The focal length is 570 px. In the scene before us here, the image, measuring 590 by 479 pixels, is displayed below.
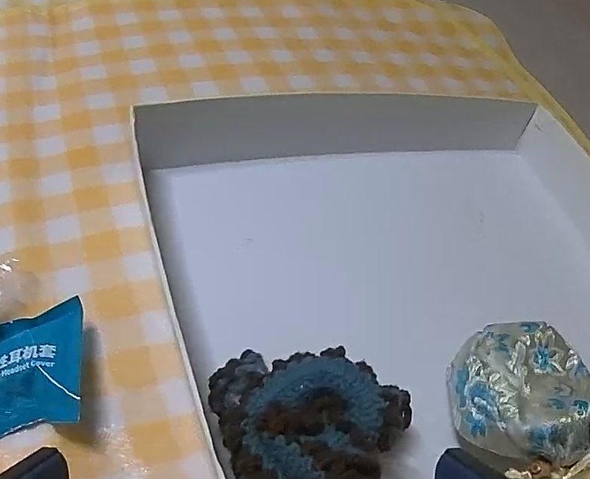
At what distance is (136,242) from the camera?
0.982 ft

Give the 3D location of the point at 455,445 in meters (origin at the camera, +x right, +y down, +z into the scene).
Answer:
(0.080, 0.097, 0.254)

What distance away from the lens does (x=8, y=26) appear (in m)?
0.42

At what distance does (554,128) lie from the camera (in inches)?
15.81

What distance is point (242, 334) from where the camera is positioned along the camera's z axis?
0.27 m

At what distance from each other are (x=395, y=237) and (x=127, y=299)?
0.16 metres

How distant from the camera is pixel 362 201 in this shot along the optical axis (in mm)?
354

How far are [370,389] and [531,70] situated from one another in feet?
1.64

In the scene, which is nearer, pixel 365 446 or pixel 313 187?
pixel 365 446

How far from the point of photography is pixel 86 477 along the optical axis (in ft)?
0.68

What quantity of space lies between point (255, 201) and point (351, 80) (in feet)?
0.58

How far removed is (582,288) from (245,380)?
0.26 meters

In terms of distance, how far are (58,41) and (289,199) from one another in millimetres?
249

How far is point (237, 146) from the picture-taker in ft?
1.13

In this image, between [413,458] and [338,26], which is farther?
[338,26]

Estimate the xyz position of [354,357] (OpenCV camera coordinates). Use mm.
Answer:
(30, 58, 277)

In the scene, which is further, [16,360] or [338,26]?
[338,26]

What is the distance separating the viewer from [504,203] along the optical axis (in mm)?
389

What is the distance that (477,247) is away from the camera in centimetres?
35.2

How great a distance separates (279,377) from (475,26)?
0.53 m

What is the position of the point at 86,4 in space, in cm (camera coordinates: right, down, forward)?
(-18.3, -22.0, 46.1)

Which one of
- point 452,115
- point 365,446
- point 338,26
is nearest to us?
point 365,446

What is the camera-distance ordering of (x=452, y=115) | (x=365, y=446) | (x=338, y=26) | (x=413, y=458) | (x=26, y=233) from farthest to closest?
(x=338, y=26)
(x=452, y=115)
(x=26, y=233)
(x=413, y=458)
(x=365, y=446)
